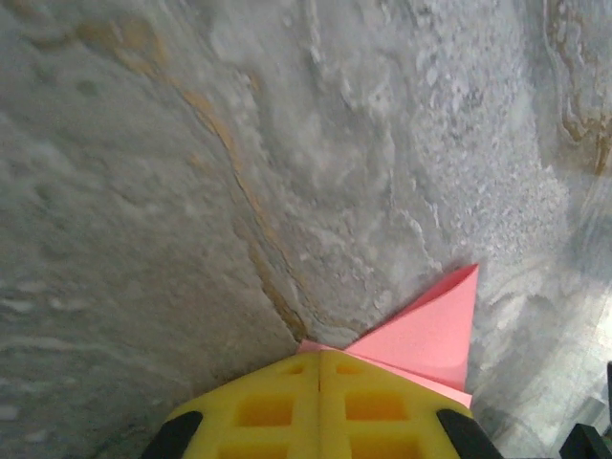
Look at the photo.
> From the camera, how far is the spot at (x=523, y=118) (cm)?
12
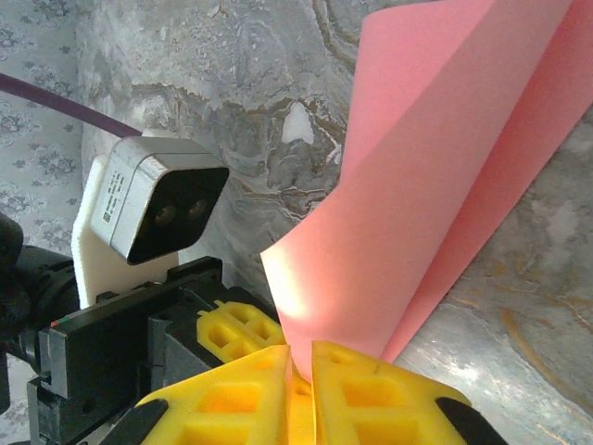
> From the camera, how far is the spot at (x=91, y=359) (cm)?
13
